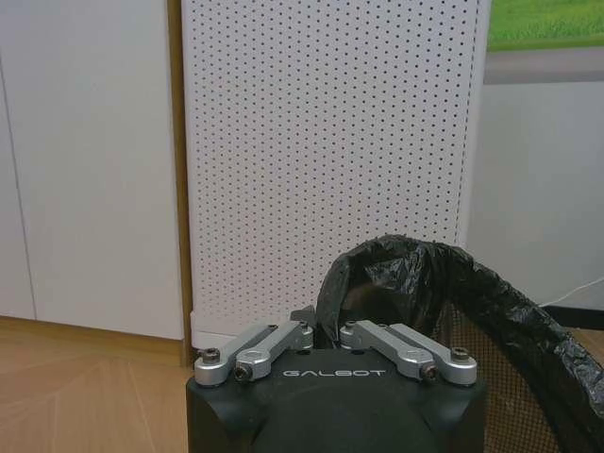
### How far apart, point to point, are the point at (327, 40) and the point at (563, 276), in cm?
94.9 cm

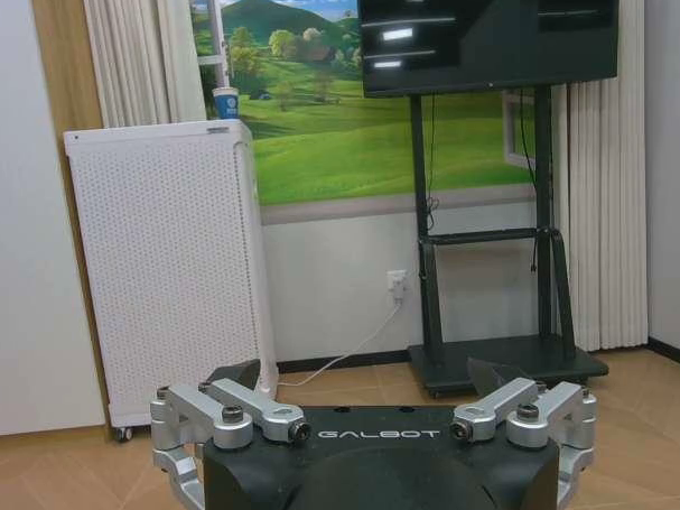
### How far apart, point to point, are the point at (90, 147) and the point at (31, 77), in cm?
25.8 cm

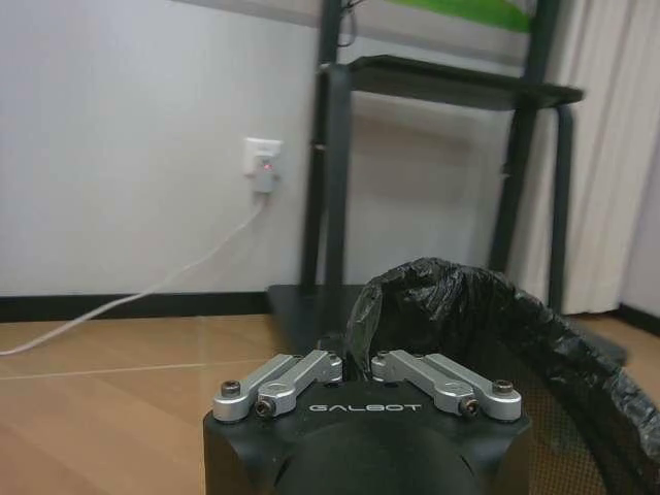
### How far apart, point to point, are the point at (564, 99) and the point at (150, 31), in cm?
86.0 cm

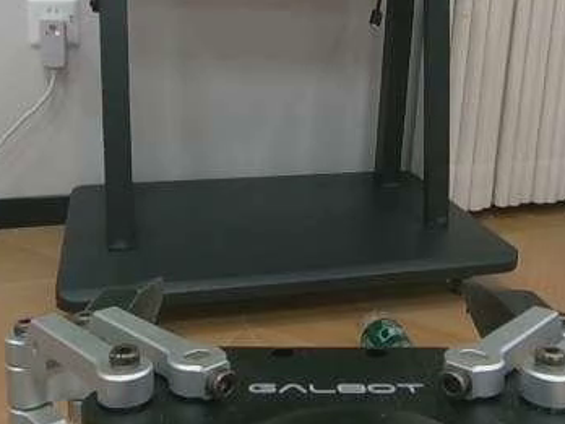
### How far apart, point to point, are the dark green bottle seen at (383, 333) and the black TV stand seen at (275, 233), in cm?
28.6 cm

